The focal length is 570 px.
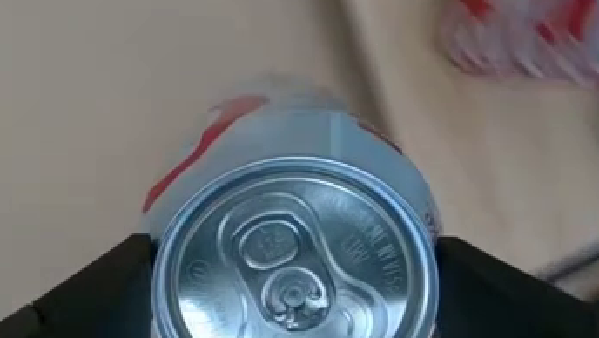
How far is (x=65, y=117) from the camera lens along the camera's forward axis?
10.95 inches

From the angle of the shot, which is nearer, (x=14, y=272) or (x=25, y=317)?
(x=25, y=317)

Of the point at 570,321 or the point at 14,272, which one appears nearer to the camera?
the point at 570,321

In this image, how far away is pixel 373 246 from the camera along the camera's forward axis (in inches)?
4.17

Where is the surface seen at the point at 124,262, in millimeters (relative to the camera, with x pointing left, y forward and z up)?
(28, 88, -15)

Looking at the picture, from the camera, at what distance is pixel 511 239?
32.2cm

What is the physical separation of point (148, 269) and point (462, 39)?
226mm

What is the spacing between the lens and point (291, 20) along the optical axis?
0.302 meters

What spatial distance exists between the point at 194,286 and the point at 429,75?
0.710 ft

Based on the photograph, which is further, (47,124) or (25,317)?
(47,124)

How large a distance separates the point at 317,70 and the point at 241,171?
21.6 cm

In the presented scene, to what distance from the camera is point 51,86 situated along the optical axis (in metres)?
0.274

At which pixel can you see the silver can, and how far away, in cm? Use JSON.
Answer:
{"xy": [295, 290], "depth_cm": 10.8}

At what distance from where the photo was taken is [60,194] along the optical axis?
283 millimetres

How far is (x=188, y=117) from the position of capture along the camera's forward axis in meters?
0.295

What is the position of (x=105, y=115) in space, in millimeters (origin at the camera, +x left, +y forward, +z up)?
(101, 284, 28)

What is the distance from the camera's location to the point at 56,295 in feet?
0.245

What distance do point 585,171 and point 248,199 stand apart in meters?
0.276
